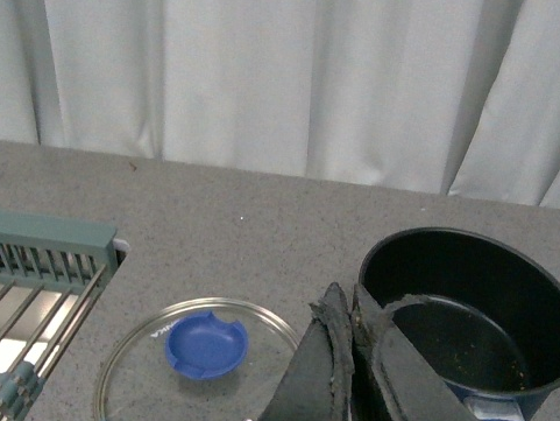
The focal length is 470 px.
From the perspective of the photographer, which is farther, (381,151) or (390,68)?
(381,151)

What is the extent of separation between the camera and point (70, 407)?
359 millimetres

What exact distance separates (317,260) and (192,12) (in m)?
0.322

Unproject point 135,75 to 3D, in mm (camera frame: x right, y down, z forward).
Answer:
(-187, -175, 611)

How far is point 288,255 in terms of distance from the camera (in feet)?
1.689

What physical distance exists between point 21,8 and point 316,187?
1.437ft

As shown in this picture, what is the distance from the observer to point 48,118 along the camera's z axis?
0.681 meters

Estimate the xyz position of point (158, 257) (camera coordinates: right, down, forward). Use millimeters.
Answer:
(-130, 50, 506)

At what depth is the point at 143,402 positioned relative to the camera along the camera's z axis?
361 millimetres

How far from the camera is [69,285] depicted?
0.561 metres

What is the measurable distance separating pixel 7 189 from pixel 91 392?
34.5cm

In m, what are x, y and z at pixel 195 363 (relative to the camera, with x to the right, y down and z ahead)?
(-0.061, 0.110, 0.336)

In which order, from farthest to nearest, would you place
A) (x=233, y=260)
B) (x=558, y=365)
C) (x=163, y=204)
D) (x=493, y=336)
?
(x=163, y=204) → (x=233, y=260) → (x=493, y=336) → (x=558, y=365)

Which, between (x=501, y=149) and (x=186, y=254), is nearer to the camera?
(x=186, y=254)

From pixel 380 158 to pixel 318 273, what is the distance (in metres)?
0.208

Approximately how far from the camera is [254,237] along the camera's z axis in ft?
1.763

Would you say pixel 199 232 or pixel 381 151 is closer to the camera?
pixel 199 232

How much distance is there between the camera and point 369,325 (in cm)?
8.2

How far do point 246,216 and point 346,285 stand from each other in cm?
15.8

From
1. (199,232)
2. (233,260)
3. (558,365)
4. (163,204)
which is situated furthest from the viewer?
(163,204)

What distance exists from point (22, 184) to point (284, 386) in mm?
634

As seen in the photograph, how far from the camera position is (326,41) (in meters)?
0.553

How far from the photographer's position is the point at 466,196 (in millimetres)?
630
